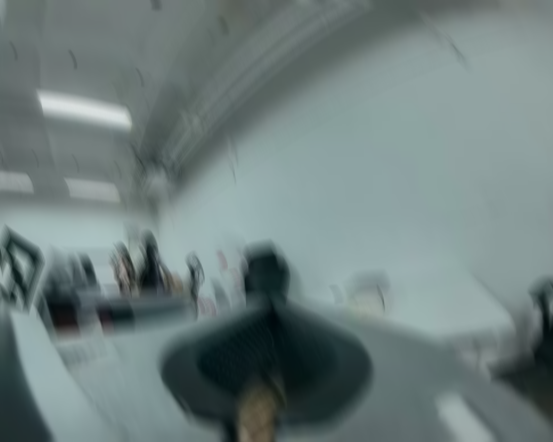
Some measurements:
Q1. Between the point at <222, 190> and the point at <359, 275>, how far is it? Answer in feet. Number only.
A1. 6.4

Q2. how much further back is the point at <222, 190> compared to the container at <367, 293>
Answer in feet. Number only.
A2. 5.0

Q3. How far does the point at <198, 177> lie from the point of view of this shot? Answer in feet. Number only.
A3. 9.4

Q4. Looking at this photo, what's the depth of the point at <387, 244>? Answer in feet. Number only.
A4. 3.2

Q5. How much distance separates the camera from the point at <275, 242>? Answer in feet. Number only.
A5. 5.3

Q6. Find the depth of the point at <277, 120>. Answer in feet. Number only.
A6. 5.4

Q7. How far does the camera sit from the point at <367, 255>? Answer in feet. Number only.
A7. 3.5

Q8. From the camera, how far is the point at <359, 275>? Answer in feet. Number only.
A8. 3.6

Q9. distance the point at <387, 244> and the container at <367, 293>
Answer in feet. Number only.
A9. 1.3

